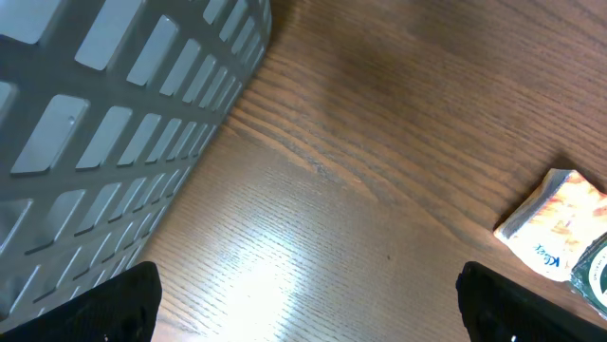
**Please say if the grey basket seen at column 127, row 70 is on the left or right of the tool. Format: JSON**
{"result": "left"}

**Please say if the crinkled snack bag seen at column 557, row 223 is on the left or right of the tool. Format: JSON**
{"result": "right"}

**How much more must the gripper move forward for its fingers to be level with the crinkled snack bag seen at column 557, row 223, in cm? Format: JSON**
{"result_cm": 12.2}

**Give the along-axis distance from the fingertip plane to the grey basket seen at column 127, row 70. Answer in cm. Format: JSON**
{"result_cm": 4.9}

